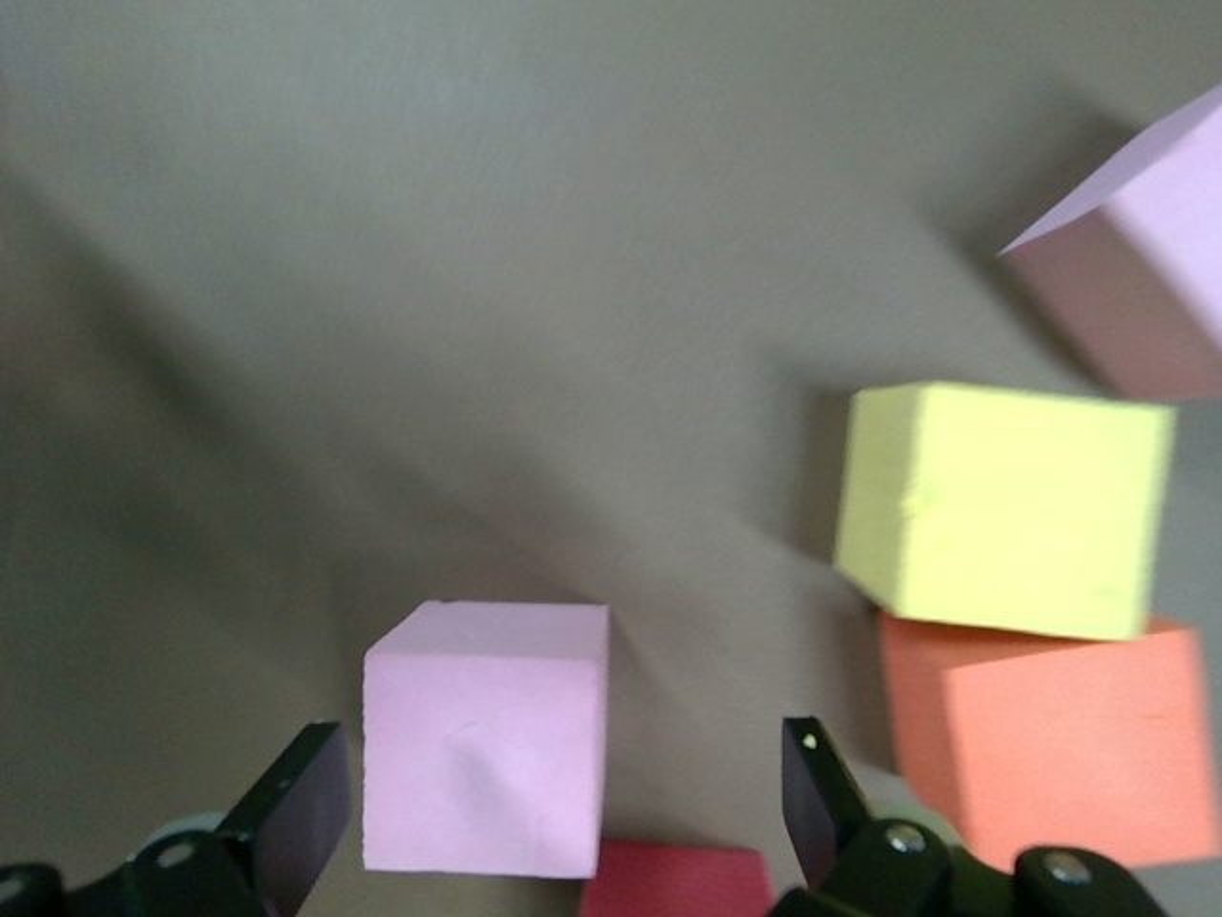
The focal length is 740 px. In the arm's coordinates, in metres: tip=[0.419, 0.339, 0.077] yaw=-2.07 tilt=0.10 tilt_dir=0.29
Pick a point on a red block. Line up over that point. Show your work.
Red block: at (676, 883)
Going straight down, the gripper lands at: (578, 694)
Gap right in the picture ≈ 0.026 m
Gap up in the picture ≈ -0.077 m
Picture right, in the arm's axes = (cos(yaw), sin(yaw)) = (cos(-2.07), sin(-2.07)) = (-0.479, -0.878)
Picture up, in the arm's axes = (-sin(yaw), cos(yaw)) = (0.878, -0.479)
Move = gap right × picture right + gap up × picture up = 0.026 × (-0.479, -0.878) + (-0.077) × (0.878, -0.479) = (-0.080, 0.014) m
Target = tip + move = (0.419, 0.339) + (-0.080, 0.014) = (0.339, 0.353) m
Distance to move = √((-0.080)² + 0.014²) = 0.081 m
Already lined up (within 0.02 m)? 0.081 ≥ 0.02, so no
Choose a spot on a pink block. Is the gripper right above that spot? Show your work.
Pink block: at (487, 736)
Going straight down, the gripper lands at: (578, 694)
Gap right in the picture ≈ -0.022 m
Gap up in the picture ≈ -0.011 m
Picture right, in the arm's axes = (cos(yaw), sin(yaw)) = (cos(-2.07), sin(-2.07)) = (-0.479, -0.878)
Picture up, in the arm's axes = (-sin(yaw), cos(yaw)) = (0.878, -0.479)
Move = gap right × picture right + gap up × picture up = -0.022 × (-0.479, -0.878) + (-0.011) × (0.878, -0.479) = (0.001, 0.025) m
Target = tip + move = (0.419, 0.339) + (0.001, 0.025) = (0.420, 0.364) m
Distance to move = √(0.001² + 0.025²) = 0.025 m
Lined up (within 0.02 m)? 0.025 ≥ 0.02, so no
